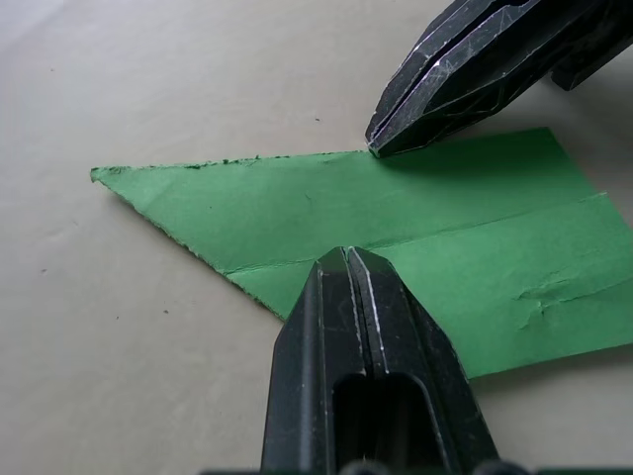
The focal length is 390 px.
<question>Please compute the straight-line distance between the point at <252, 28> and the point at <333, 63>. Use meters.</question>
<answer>About 0.041 m.</answer>
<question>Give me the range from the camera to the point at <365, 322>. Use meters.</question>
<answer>About 0.066 m.</answer>
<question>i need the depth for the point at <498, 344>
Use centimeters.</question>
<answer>About 9.4 cm.</answer>
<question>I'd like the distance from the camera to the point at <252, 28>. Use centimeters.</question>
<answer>About 16.2 cm.</answer>
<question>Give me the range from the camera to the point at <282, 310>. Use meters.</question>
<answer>About 0.097 m.</answer>
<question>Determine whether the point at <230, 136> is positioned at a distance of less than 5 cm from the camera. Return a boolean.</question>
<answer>False</answer>
